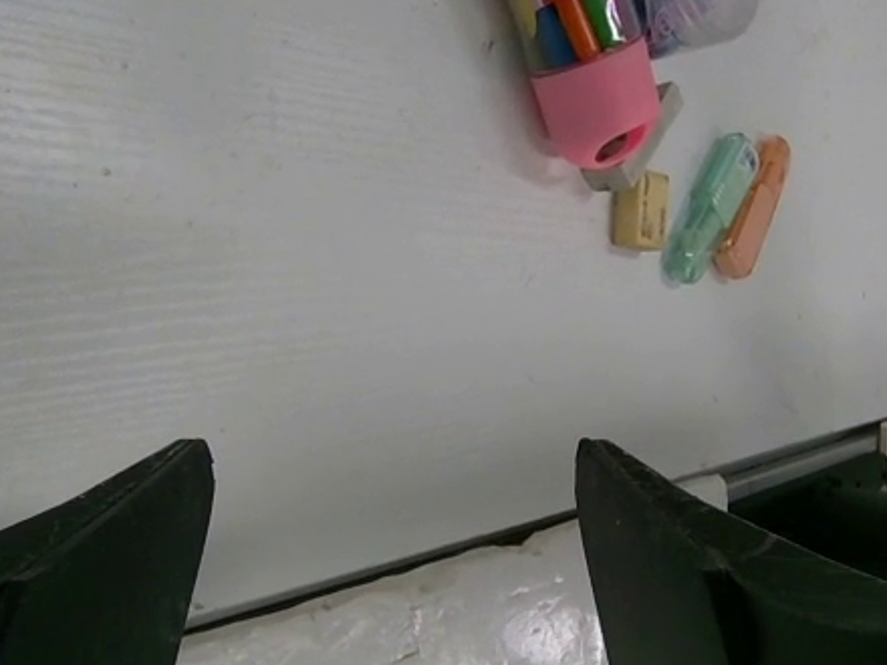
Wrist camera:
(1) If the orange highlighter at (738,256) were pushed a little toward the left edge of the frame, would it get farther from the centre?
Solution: no
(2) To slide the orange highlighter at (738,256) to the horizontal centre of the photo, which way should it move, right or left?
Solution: left
